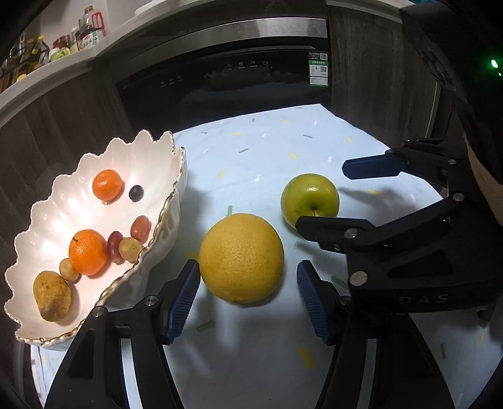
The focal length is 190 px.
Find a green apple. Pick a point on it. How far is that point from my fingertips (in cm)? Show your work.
Where the fingertips would meet: at (248, 264), depth ≈ 13.1 cm
Green apple: at (310, 198), depth ≈ 13.4 cm
Forward = object depth − fingertip depth = 13.4 − 13.1 = 0.3 cm
Right of the fingertips ≈ 4.4 cm
Down from the fingertips ≈ -4.6 cm
Distance = √(forward² + right² + down²) = √(0.3² + 4.4² + (-4.6)²) = 6.4 cm
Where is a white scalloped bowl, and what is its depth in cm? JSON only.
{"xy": [169, 201], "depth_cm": 10.5}
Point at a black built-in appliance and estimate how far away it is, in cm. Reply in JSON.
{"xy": [219, 82], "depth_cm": 38.3}
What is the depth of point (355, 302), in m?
0.06
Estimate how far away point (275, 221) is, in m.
0.17
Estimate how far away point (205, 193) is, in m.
0.21
